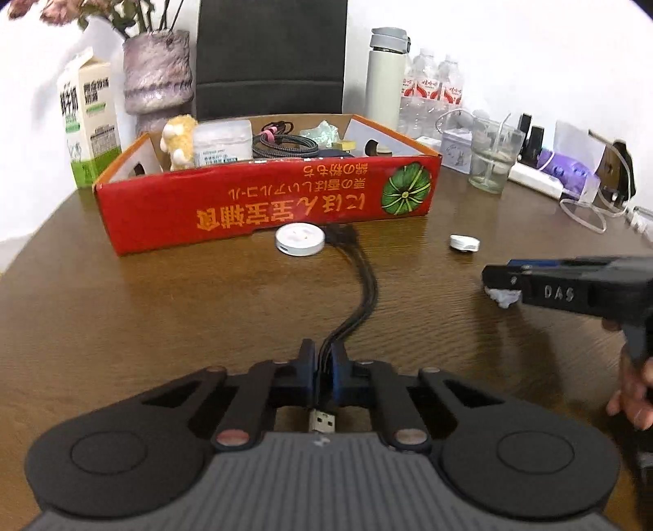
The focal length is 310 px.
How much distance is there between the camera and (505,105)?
2.028 feet

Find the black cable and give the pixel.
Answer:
(370, 295)

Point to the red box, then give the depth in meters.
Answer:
(261,208), 0.252 meters

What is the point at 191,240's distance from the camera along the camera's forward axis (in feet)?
0.822

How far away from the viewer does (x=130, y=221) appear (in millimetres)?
216

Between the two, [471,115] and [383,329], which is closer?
[383,329]

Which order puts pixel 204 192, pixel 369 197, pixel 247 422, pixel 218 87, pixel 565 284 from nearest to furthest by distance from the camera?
pixel 247 422, pixel 565 284, pixel 204 192, pixel 369 197, pixel 218 87

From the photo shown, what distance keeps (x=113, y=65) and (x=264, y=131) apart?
0.427m

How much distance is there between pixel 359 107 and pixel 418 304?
53.5 cm

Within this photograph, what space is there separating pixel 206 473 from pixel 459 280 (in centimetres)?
23.4

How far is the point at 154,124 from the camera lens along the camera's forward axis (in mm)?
423

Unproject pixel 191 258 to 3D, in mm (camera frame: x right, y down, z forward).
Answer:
(-110, -12, 238)

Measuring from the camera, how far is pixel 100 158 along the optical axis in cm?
36.2

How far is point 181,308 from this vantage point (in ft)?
0.638

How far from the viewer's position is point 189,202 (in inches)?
8.90

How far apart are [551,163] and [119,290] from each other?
2.462ft

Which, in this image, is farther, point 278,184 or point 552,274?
point 278,184

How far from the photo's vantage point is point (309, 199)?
0.260 meters

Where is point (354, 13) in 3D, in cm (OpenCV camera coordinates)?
(6.5, -52.5, 44.7)
